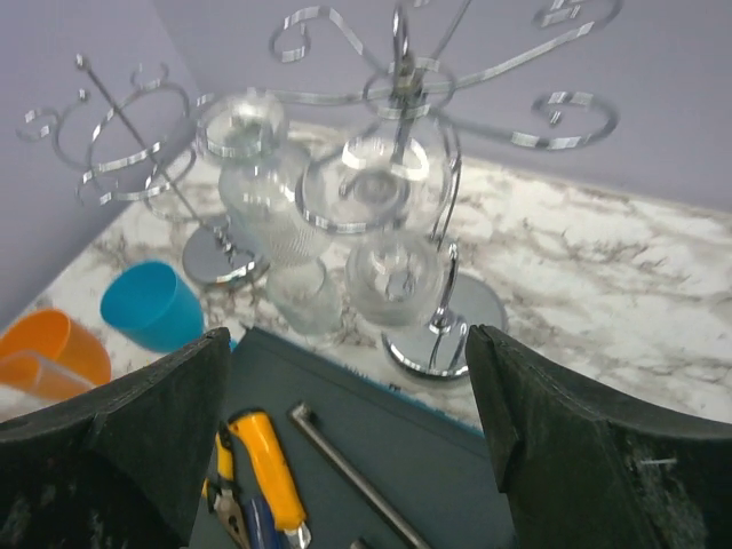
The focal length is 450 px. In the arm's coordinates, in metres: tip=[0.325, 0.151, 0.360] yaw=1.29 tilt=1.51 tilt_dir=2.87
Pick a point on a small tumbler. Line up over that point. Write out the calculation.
Small tumbler: at (309, 311)
Where the gripper would land: (431, 505)
Error right in the image ≈ -0.112 m
Error up in the image ≈ 0.185 m
Image right, in the arm's axes = (cos(yaw), sin(yaw)) = (cos(1.29), sin(1.29)) = (0.277, 0.961)
Image up, in the arm's axes = (-sin(yaw), cos(yaw)) = (-0.961, 0.277)
Move = error right * image right + error up * image up = -0.112 * (0.277, 0.961) + 0.185 * (-0.961, 0.277) = (-0.209, -0.056) m
Goal = tip + move = (0.325, 0.151) + (-0.209, -0.056) = (0.116, 0.095) m
Distance to move = sqrt((-0.209)^2 + (-0.056)^2) = 0.216 m
Lined up already (within 0.02 m)? 0.216 >= 0.02, so no
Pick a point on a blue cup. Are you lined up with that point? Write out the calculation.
Blue cup: at (149, 303)
Where the gripper would land: (431, 505)
Error right in the image ≈ -0.286 m
Error up in the image ≈ 0.197 m
Image right, in the arm's axes = (cos(yaw), sin(yaw)) = (cos(1.29), sin(1.29)) = (0.277, 0.961)
Image up, in the arm's axes = (-sin(yaw), cos(yaw)) = (-0.961, 0.277)
Move = error right * image right + error up * image up = -0.286 * (0.277, 0.961) + 0.197 * (-0.961, 0.277) = (-0.269, -0.220) m
Goal = tip + move = (0.325, 0.151) + (-0.269, -0.220) = (0.056, -0.069) m
Distance to move = sqrt((-0.269)^2 + (-0.220)^2) = 0.348 m
Lined up (within 0.02 m)? 0.348 >= 0.02, so no
